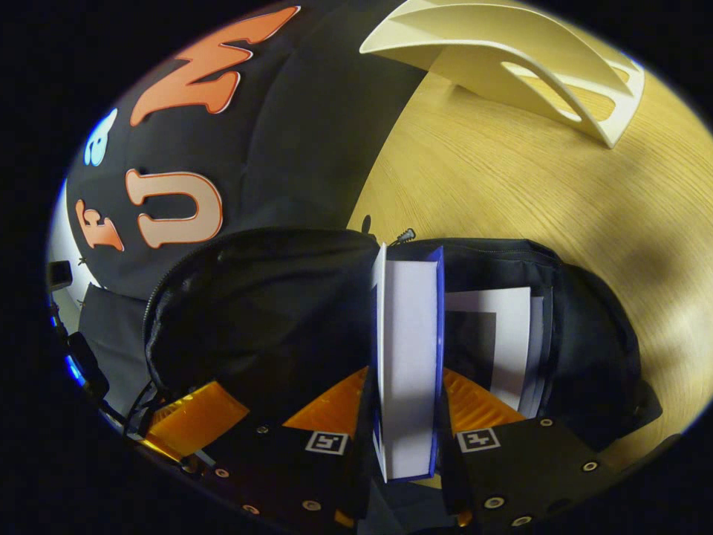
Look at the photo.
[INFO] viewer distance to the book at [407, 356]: 11.0 cm
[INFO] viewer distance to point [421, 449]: 9.5 cm
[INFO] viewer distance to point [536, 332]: 12.5 cm
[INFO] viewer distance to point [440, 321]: 11.0 cm
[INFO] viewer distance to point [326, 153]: 50.3 cm
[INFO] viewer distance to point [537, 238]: 15.6 cm
